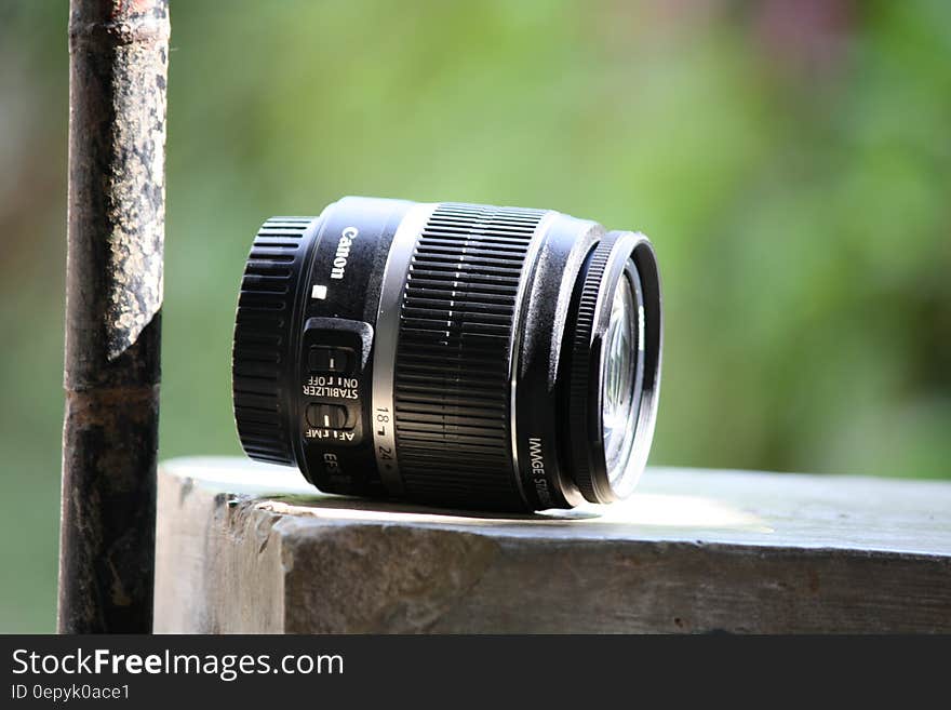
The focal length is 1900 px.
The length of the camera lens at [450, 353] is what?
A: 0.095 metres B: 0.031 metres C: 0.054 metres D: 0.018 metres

A

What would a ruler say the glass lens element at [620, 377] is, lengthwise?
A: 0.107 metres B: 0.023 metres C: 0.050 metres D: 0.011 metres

C

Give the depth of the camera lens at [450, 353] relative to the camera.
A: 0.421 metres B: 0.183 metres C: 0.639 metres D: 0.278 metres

A

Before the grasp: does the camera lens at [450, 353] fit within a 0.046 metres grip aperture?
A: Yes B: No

B

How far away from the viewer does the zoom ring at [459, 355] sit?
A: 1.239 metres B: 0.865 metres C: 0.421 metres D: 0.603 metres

C

